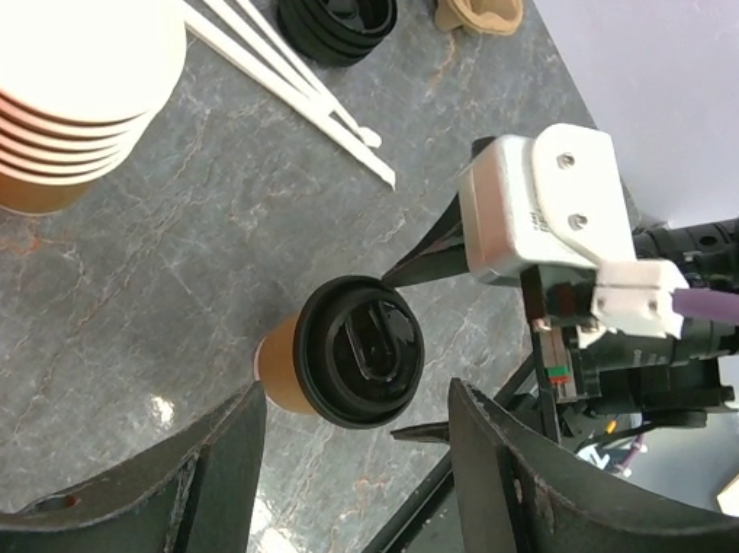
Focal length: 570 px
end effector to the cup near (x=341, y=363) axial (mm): 102
